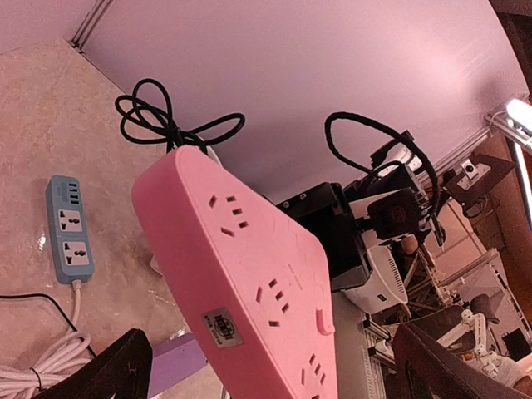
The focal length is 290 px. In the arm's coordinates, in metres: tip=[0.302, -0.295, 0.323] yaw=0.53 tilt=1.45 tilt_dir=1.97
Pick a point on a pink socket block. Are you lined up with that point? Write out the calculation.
Pink socket block: pixel (244, 270)
Where the gripper would land, going straight down: (254, 352)
Offset right in the image ≈ -0.014 m
Offset up in the image ≈ 0.028 m
Image right, in the arm's axes = (cos(yaw), sin(yaw)) = (cos(0.53), sin(0.53)) = (0.863, 0.506)
Image up, in the arm's axes = (-sin(yaw), cos(yaw)) = (-0.506, 0.863)
Move = offset right × image right + offset up × image up = -0.014 × (0.863, 0.506) + 0.028 × (-0.506, 0.863) = (-0.026, 0.017) m
Goal = tip + move = (0.302, -0.295) + (-0.026, 0.017) = (0.276, -0.278) m
Length of the move = √((-0.026)² + 0.017²) = 0.031 m
Lined up (within 0.02 m)? 0.031 ≥ 0.02, so no
